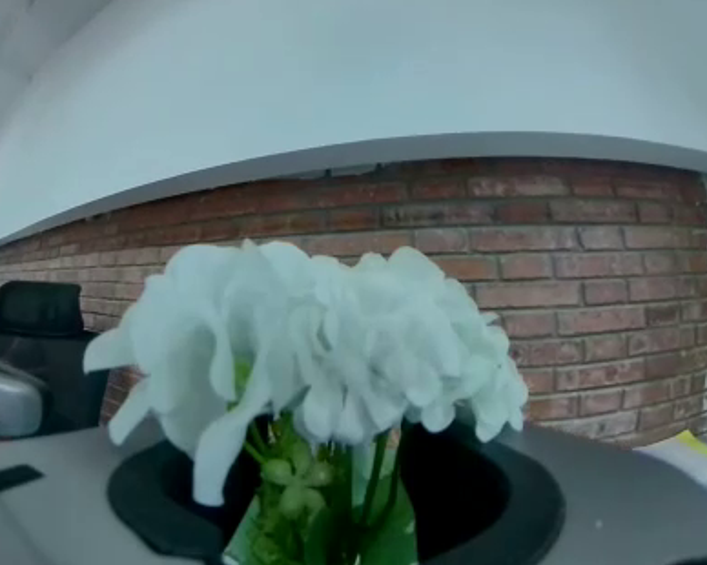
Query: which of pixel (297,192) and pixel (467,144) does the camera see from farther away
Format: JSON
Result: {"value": "pixel (297,192)"}
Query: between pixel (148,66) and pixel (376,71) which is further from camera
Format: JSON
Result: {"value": "pixel (148,66)"}
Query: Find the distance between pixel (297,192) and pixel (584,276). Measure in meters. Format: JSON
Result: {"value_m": 0.674}
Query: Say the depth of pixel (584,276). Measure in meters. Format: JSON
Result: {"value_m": 0.494}
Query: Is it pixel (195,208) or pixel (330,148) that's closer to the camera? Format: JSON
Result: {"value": "pixel (330,148)"}
